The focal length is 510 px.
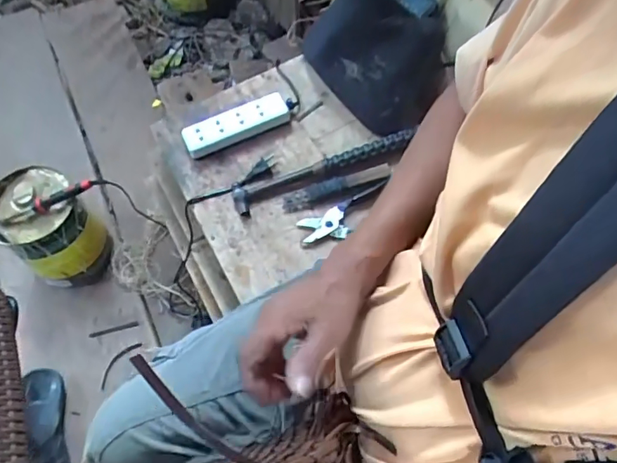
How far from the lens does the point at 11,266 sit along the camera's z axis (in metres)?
1.040

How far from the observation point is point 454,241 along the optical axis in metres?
0.319

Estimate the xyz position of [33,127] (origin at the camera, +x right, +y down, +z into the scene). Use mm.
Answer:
(-696, -264, 1274)

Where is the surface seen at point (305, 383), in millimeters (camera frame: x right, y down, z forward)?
(-2, 109, 363)

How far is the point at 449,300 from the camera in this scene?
1.084 ft

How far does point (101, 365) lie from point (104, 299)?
0.133 metres

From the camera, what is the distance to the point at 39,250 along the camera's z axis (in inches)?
34.82

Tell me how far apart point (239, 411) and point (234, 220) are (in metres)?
0.305

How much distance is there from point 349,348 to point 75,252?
728 millimetres

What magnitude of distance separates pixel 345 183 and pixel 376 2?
9.84 inches

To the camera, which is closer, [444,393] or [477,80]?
[444,393]

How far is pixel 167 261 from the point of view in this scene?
1.017 metres

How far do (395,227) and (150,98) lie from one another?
3.431 feet

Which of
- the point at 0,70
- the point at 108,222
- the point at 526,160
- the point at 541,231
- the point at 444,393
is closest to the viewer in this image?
the point at 541,231

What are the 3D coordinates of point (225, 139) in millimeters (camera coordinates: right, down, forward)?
(-128, -142, 776)

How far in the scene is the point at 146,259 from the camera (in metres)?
1.045

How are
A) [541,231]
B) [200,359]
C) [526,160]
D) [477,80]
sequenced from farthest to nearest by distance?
[200,359] > [477,80] > [526,160] > [541,231]

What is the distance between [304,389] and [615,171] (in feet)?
0.786

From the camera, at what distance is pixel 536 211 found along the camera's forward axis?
25.9 cm

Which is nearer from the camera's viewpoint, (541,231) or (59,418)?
(541,231)

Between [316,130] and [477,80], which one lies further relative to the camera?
[316,130]

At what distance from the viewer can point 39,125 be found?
1274 mm

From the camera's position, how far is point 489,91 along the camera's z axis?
0.978 feet
